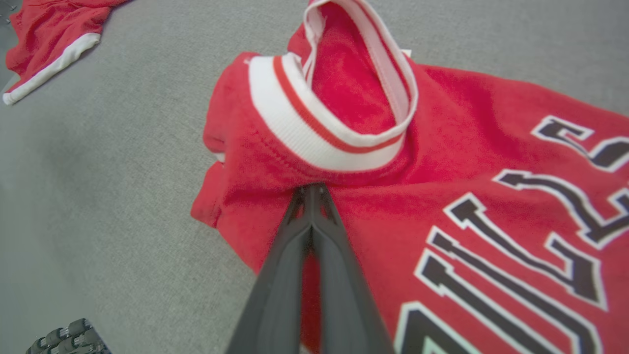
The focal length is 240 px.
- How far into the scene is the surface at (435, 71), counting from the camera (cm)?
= 14.2
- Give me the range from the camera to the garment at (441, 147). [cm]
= 12.2
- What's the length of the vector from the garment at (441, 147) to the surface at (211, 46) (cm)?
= 21.7
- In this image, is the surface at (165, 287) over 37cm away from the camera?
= No
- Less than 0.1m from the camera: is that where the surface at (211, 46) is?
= No
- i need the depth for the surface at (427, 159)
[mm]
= 120
